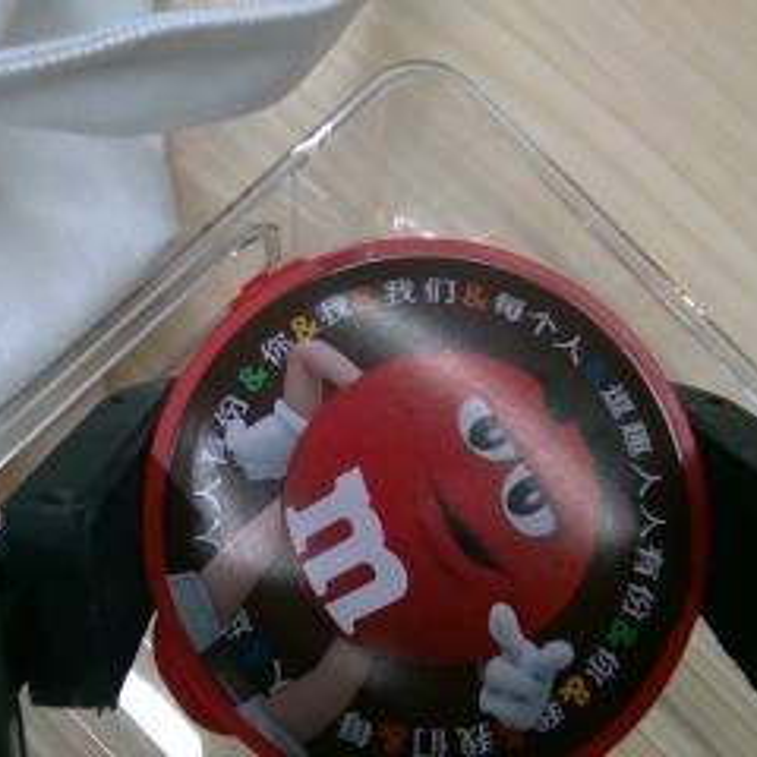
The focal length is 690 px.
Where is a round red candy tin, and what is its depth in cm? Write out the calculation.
Position in the image: (427, 509)
Endpoints: (149, 498), (701, 498)
Size in the image = 701 - 149 = 552 px
Actual size ~ 6.0 cm
Depth = focal length * actual size / size in the image = 690 * 6.0 / 552 = 7.5 cm
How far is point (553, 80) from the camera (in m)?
0.20
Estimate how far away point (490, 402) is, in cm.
7.5
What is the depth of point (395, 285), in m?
0.08
